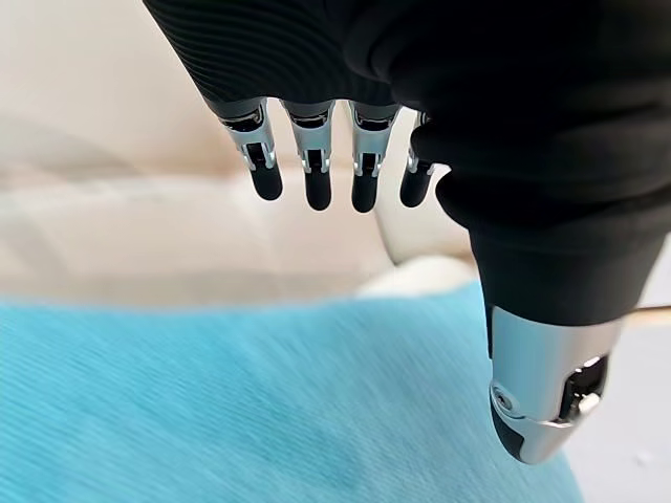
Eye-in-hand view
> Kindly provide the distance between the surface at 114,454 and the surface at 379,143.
The direct distance between the surface at 114,454 and the surface at 379,143 works out to 16.8 centimetres.
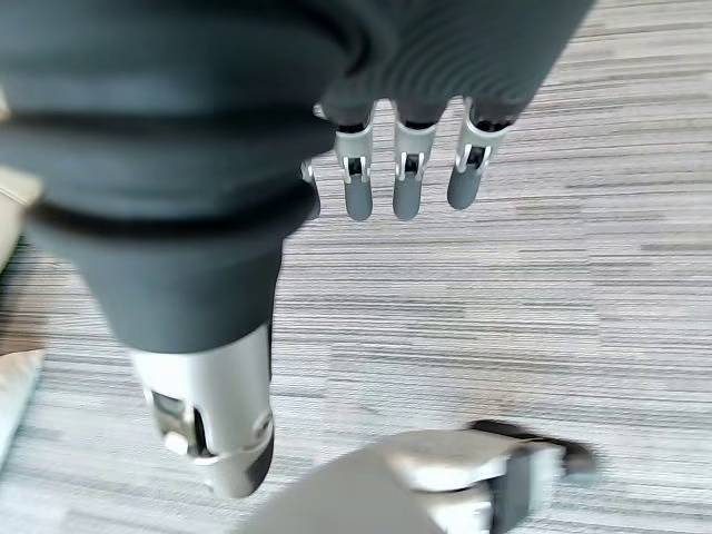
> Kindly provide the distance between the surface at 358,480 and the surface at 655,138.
The direct distance between the surface at 358,480 and the surface at 655,138 works out to 84.6 centimetres.
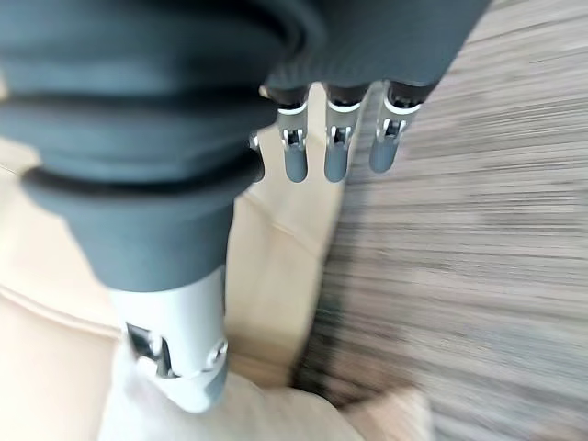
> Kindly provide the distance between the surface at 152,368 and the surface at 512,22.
The direct distance between the surface at 152,368 and the surface at 512,22 works out to 94.4 centimetres.
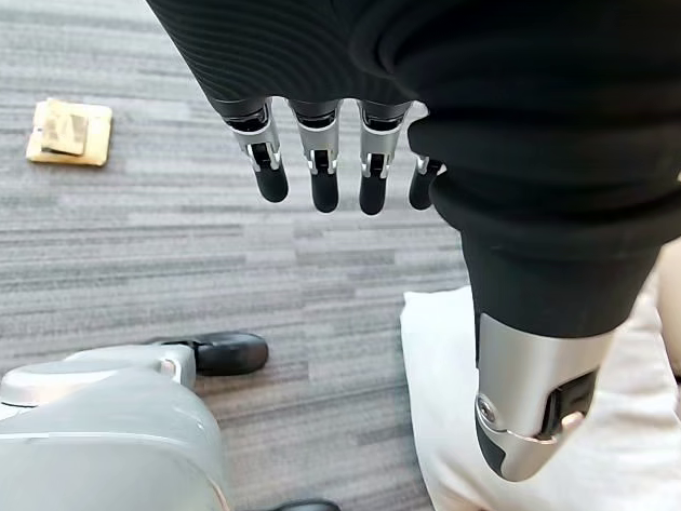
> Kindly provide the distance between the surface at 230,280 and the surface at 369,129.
The direct distance between the surface at 230,280 and the surface at 369,129 works out to 49.1 centimetres.
